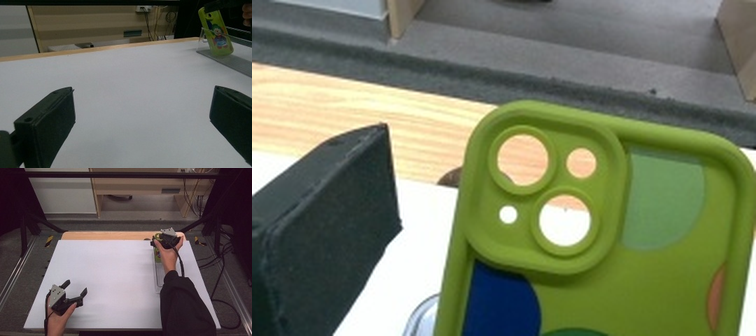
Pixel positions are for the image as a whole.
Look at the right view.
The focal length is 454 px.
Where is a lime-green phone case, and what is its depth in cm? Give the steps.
Position in the image: (667, 278)
Edge pixels: (452, 226), (746, 274)
Span in pixels = sqrt((746 - 452)**2 + (274 - 226)**2) = 298 px
True span ~ 7.7 cm
Depth = focal length * true span / span in pixels = 454 * 7.7 / 298 = 11.7 cm
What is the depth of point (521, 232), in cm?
12.0
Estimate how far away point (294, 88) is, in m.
0.32
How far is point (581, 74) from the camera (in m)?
1.46
